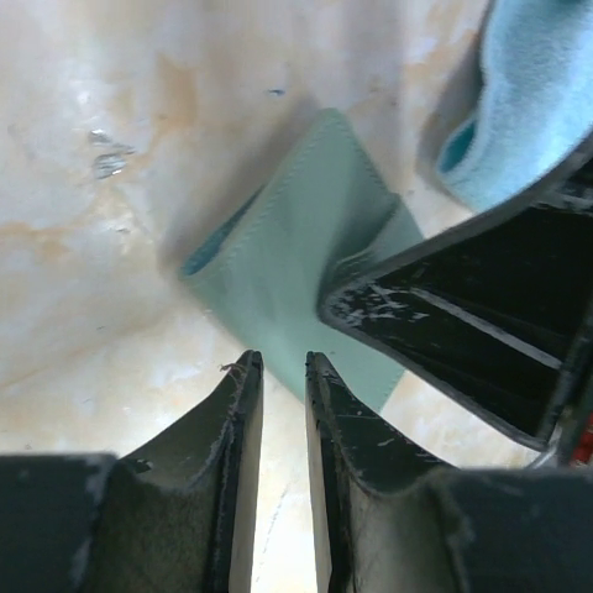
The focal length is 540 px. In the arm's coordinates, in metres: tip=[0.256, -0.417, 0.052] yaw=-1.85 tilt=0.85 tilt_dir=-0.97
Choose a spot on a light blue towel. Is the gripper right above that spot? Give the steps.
Light blue towel: pixel (567, 48)
Spot straight below the gripper: (229, 337)
Offset right in the picture ≈ 0.145 m
Offset up in the picture ≈ 0.100 m
Picture right, in the arm's axes = (cos(yaw), sin(yaw)) = (cos(-1.85), sin(-1.85)) = (-0.276, -0.961)
Picture up, in the arm's axes = (-sin(yaw), cos(yaw)) = (0.961, -0.276)
Move = offset right × picture right + offset up × picture up = 0.145 × (-0.276, -0.961) + 0.100 × (0.961, -0.276) = (0.056, -0.167) m
New position = tip + move = (0.256, -0.417) + (0.056, -0.167) = (0.312, -0.584) m
Length of the move = √(0.056² + (-0.167)²) = 0.176 m
Lined up (within 0.02 m)? 0.176 ≥ 0.02, so no
